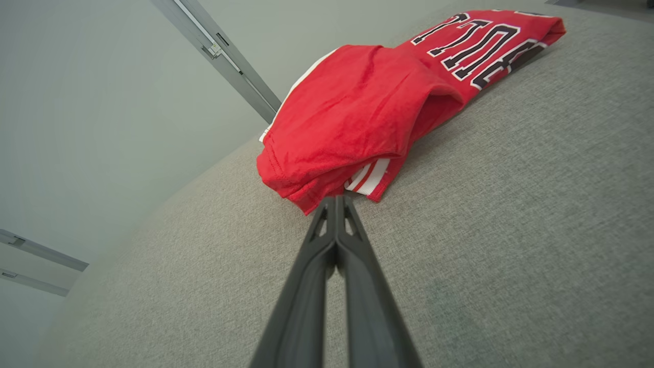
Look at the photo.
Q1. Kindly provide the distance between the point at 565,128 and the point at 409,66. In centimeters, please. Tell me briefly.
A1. approx 10.6 cm

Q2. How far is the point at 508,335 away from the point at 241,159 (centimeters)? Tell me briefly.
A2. Straight line: 33.9 cm.

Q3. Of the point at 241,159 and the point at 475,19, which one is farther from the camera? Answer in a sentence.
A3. It's the point at 241,159.

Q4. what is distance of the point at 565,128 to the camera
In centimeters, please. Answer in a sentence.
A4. That's 15.2 cm.

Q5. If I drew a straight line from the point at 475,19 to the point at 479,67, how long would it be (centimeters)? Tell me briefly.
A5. Somewhere around 5.9 cm.

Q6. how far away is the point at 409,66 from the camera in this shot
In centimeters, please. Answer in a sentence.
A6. The depth is 17.8 cm.

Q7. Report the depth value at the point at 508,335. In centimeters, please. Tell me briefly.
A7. Roughly 11.9 cm.

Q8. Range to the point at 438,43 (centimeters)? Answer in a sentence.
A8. It's about 21.9 cm away.

